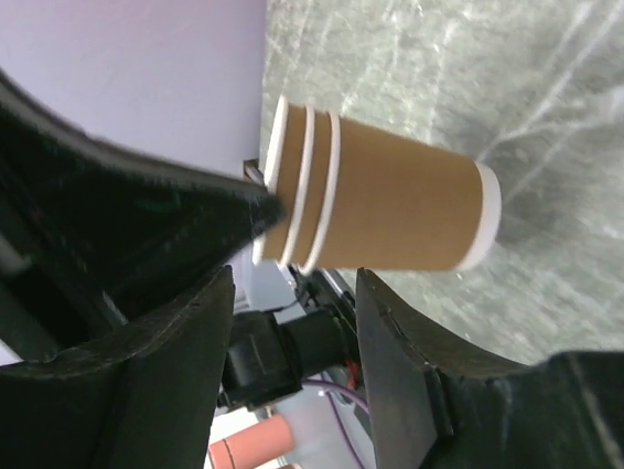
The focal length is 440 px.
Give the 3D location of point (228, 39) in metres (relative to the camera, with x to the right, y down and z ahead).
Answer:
(-0.100, -0.235, 0.514)

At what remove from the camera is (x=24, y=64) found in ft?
1.428

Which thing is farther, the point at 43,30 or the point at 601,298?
the point at 43,30

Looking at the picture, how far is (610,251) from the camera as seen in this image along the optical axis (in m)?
0.209

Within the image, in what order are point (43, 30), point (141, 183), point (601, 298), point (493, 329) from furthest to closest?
point (43, 30) → point (493, 329) → point (601, 298) → point (141, 183)

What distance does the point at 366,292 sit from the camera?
0.119 m

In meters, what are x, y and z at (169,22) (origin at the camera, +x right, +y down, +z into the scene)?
(-0.159, -0.236, 0.473)

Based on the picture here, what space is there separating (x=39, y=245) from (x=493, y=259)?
0.247 meters

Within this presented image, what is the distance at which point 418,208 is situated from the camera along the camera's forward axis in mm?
206

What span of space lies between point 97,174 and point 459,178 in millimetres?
164

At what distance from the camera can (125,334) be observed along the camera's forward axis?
88 millimetres

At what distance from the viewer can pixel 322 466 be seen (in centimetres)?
63.9

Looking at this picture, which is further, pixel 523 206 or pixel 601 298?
pixel 523 206

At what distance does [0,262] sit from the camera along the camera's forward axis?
112 millimetres

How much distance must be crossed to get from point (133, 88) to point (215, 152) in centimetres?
14.2

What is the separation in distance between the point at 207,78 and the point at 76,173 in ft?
1.473

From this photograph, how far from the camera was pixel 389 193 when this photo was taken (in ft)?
0.653

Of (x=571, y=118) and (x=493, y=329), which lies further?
(x=493, y=329)

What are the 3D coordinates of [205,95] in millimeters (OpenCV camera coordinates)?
(-136, -178, 548)

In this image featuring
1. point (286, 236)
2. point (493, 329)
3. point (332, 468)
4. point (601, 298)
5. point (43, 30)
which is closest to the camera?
point (286, 236)

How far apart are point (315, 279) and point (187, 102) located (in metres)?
0.275

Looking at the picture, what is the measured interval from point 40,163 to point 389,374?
106 millimetres

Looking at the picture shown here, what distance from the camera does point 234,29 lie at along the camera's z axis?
50.9cm
